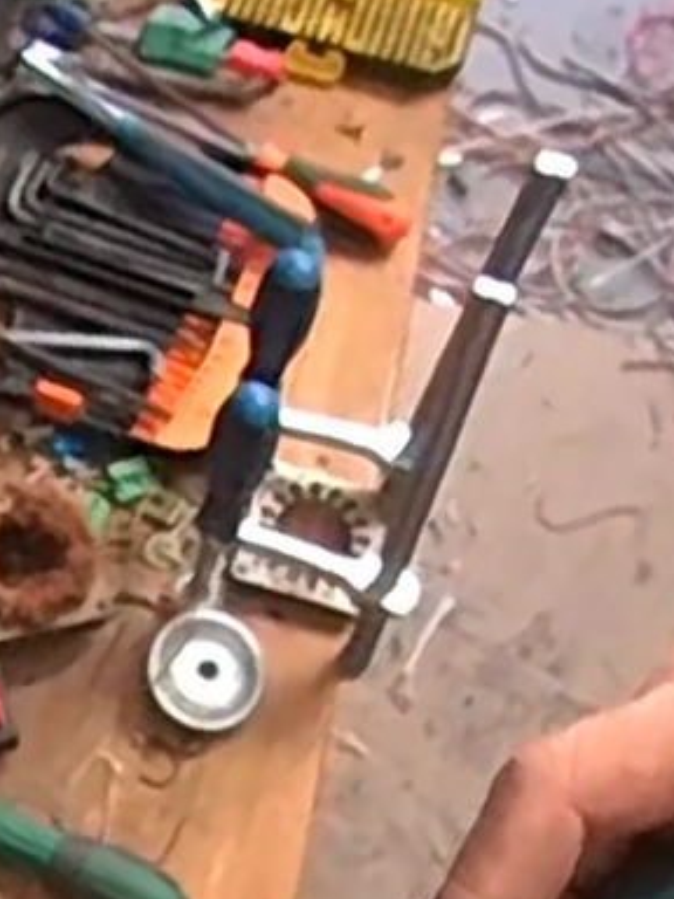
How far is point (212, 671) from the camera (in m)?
0.859
